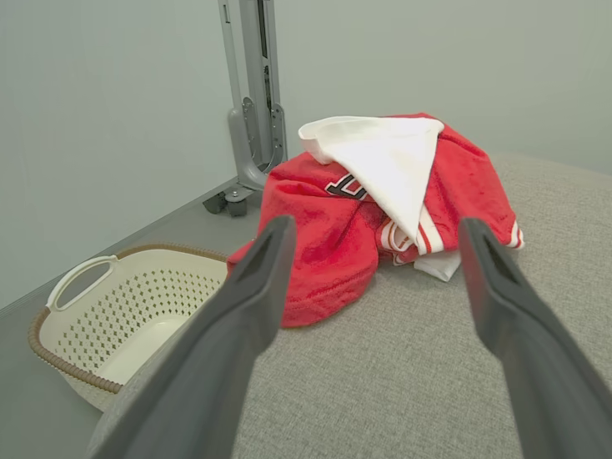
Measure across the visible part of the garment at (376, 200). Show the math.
Real span: about 12.4 cm
Edges: (350, 117), (397, 264)
Span in the image = sqrt((397 - 350)^2 + (264 - 117)^2) = 154 px
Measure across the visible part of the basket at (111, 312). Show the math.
Real span: about 24.7 cm
Edges: (58, 371), (175, 244)
Span in the image = sqrt((175 - 58)^2 + (371 - 244)^2) = 173 px
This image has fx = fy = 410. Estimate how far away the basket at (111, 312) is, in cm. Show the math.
Distance from the camera = focal length * real span / span in the image = 410 * 24.7 / 173 = 58.5 cm
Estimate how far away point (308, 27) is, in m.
0.876
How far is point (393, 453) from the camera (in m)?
0.206
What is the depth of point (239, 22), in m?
0.869
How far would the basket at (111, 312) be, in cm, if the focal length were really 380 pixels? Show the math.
Distance from the camera = focal length * real span / span in the image = 380 * 24.7 / 173 = 54.3 cm
